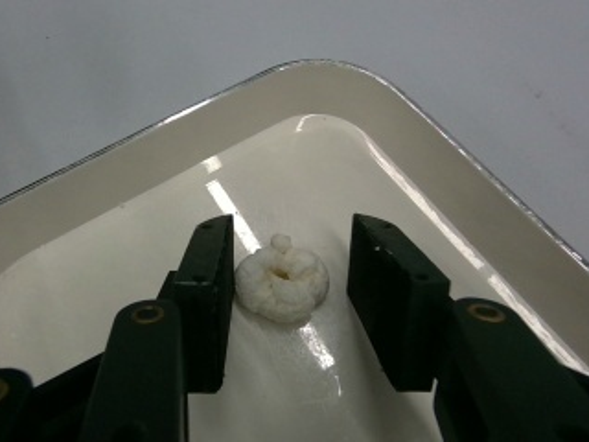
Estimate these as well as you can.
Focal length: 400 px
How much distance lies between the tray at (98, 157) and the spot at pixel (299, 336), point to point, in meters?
About 0.076 meters.
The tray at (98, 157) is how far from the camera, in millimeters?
It's 111 millimeters away.
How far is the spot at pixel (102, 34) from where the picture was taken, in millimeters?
Maybe 162 millimeters.
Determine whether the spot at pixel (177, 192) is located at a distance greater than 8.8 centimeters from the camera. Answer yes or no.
yes
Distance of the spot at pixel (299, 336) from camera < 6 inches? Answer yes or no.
yes
